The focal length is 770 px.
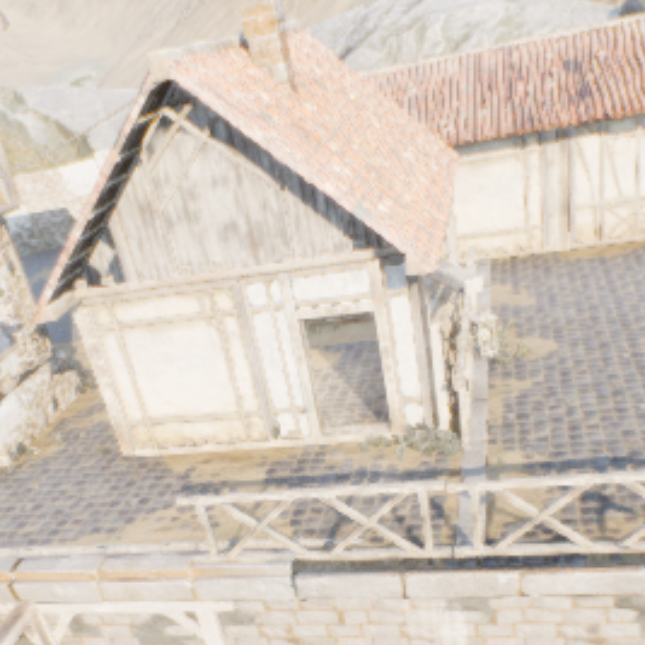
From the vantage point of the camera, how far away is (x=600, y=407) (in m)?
12.5

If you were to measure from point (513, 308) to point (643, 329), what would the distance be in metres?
3.04

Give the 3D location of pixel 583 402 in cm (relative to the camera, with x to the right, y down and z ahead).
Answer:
(425, 137, 1276)

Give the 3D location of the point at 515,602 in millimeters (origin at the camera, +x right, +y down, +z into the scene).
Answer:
(2431, 3497, 9208)

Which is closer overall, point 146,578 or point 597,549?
point 597,549

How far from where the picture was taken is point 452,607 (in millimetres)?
9410

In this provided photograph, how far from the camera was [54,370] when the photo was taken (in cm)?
1648

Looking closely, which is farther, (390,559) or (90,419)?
(90,419)

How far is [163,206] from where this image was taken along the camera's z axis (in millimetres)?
11962

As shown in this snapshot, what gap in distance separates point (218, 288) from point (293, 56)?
5014mm

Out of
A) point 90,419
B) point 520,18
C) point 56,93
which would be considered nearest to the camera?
point 90,419

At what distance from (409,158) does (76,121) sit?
88.1 ft

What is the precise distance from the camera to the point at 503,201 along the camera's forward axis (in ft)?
66.7

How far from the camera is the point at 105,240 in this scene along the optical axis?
40.6 ft

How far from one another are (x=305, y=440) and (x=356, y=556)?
3.69 metres

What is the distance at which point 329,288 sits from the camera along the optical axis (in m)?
12.1

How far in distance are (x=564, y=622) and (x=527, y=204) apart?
1290 cm

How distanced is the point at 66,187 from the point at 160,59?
24.1 meters

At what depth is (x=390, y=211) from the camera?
37.3 feet

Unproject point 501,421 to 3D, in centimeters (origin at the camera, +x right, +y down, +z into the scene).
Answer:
(291, 167, 1263)

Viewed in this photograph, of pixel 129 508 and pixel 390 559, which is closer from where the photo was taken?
pixel 390 559

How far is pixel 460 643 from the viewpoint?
960cm

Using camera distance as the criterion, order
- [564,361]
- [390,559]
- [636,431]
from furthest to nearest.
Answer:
[564,361]
[636,431]
[390,559]
